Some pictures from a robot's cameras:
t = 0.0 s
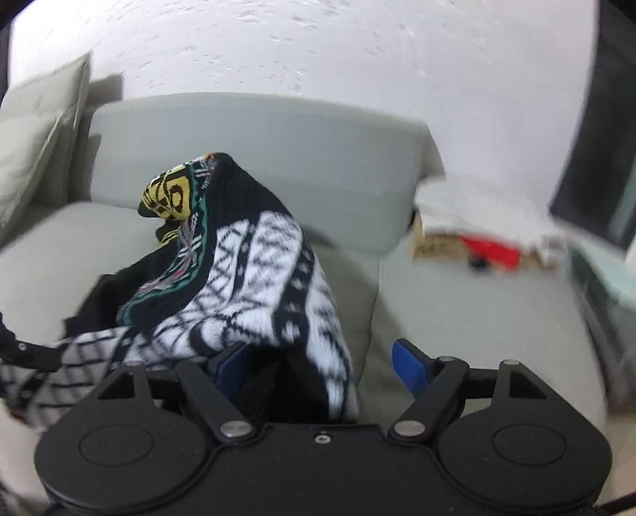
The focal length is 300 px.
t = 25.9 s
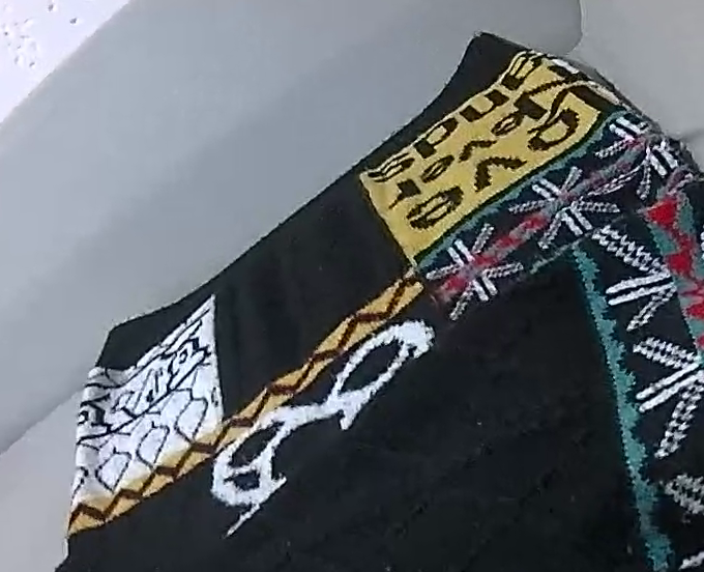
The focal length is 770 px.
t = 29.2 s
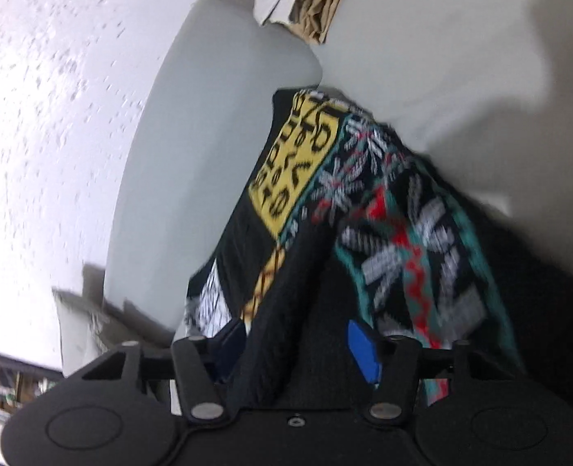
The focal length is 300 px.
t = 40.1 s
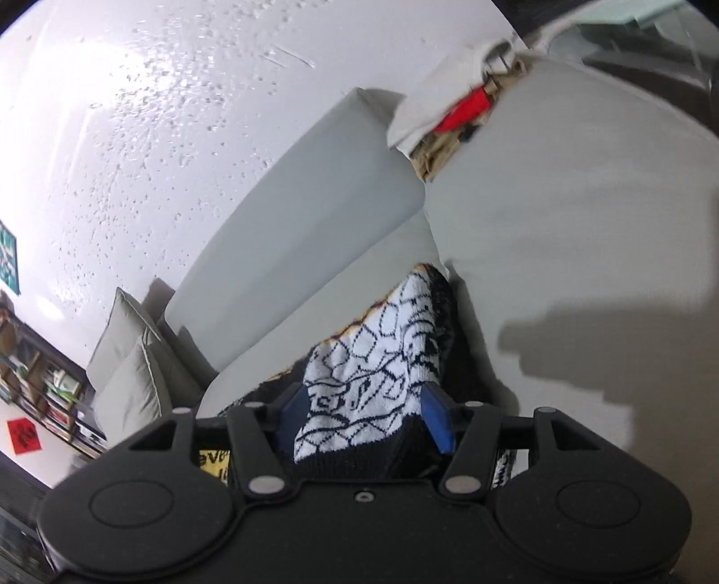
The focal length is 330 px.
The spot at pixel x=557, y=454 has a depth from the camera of 6.2 centimeters.
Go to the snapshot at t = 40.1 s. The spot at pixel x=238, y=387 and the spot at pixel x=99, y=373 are 98.7 centimeters apart.
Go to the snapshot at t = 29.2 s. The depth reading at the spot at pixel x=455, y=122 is 14.8 centimeters.
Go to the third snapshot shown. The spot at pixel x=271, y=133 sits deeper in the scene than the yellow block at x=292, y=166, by 9.0 centimeters.
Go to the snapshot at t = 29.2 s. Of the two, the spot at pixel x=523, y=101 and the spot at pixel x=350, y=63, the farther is the spot at pixel x=350, y=63.
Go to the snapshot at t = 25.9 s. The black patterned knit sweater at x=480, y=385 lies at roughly 32.2 centimeters from the camera.
